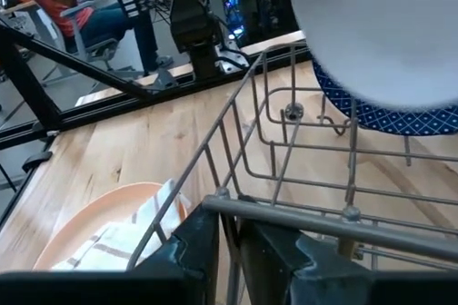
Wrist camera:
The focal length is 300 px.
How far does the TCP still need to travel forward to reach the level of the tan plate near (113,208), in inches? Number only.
10.0
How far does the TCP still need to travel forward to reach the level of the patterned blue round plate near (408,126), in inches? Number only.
6.5
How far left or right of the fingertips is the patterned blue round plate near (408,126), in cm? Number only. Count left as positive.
-18.3
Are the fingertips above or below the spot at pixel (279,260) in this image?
above
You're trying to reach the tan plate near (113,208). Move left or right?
left
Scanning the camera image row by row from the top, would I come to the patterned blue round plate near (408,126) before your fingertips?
yes
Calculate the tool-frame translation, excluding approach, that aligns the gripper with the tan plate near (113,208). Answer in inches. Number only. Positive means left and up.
(4.8, -5.6)
